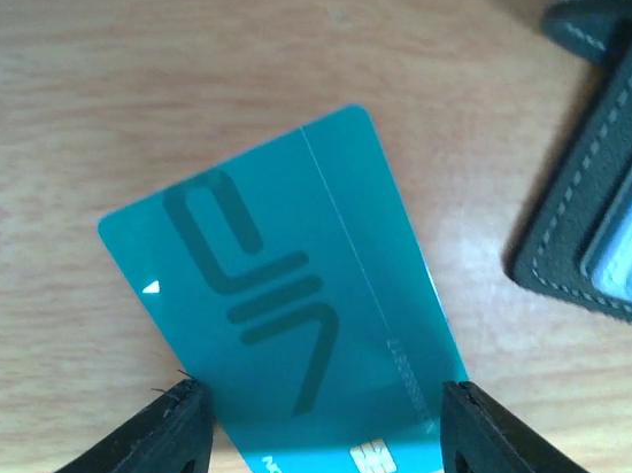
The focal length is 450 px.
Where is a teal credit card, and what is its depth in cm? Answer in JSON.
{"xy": [275, 266], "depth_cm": 8.4}
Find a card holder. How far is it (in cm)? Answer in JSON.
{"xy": [607, 218], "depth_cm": 7.8}
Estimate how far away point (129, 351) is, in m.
0.089
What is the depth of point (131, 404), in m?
0.093
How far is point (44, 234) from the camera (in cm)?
8.0
